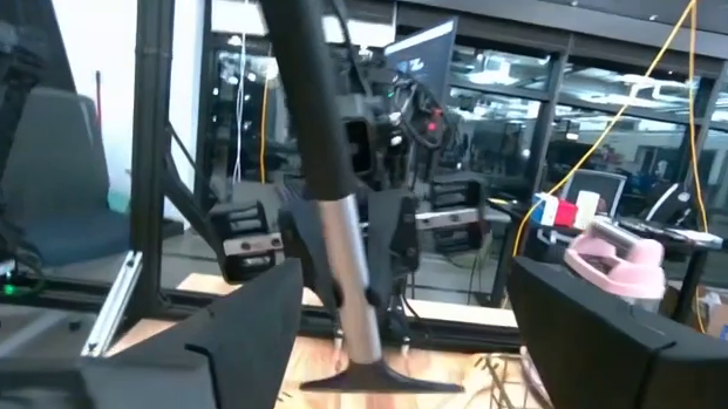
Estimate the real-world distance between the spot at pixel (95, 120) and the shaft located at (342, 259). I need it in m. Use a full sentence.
The spot at pixel (95, 120) and the shaft located at (342, 259) are 2.44m apart.

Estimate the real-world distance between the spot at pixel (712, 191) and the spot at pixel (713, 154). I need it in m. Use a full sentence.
The spot at pixel (712, 191) and the spot at pixel (713, 154) are 0.35m apart.

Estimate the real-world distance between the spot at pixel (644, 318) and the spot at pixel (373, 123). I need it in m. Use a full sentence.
The spot at pixel (644, 318) and the spot at pixel (373, 123) are 0.20m apart.

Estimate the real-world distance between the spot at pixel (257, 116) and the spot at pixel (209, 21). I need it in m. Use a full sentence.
The spot at pixel (257, 116) and the spot at pixel (209, 21) are 0.91m apart.

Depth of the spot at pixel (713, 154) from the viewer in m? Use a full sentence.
From the viewpoint of this photo, the spot at pixel (713, 154) is 3.40m away.

